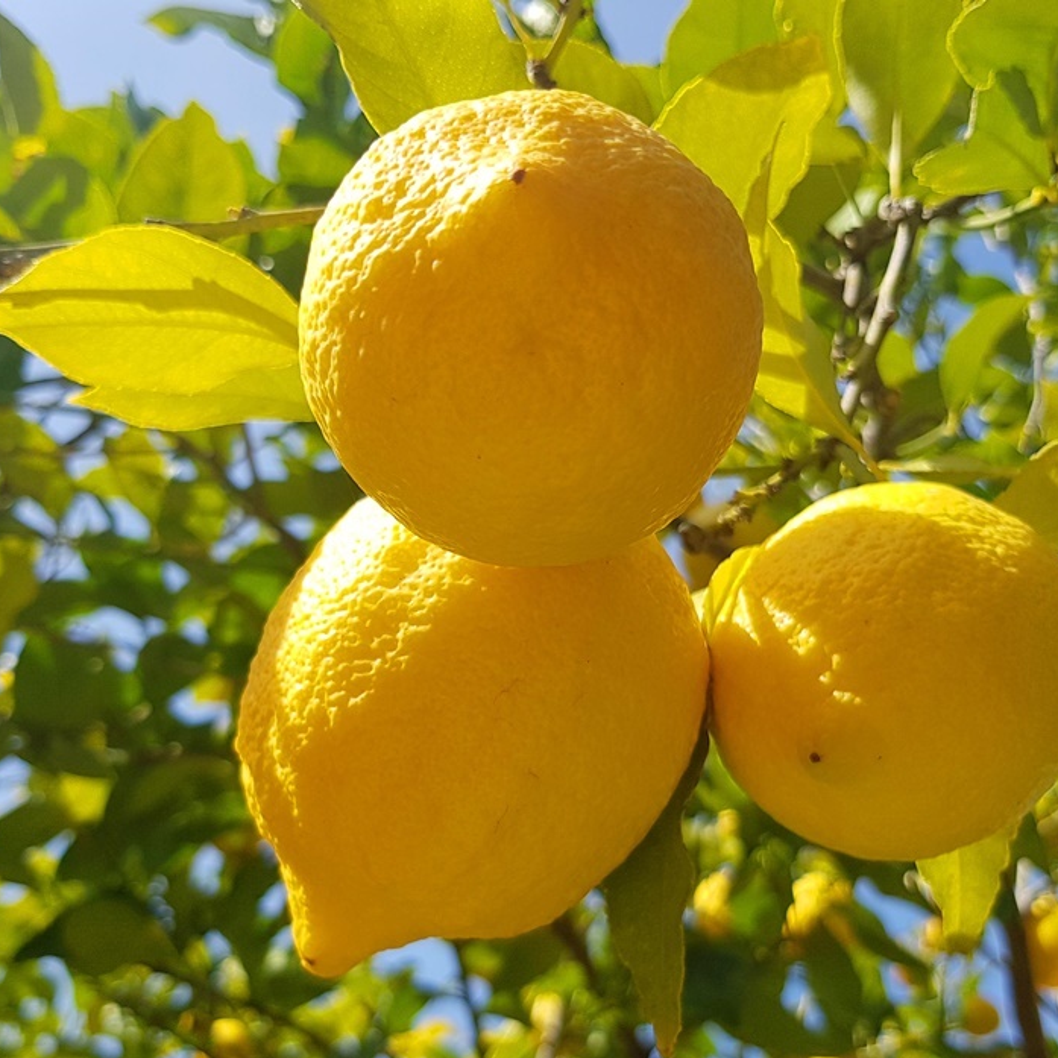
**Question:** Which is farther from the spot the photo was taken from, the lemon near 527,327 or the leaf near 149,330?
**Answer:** the leaf

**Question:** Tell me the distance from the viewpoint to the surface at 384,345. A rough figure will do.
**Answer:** 19cm

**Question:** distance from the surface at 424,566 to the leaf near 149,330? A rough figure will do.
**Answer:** 6cm

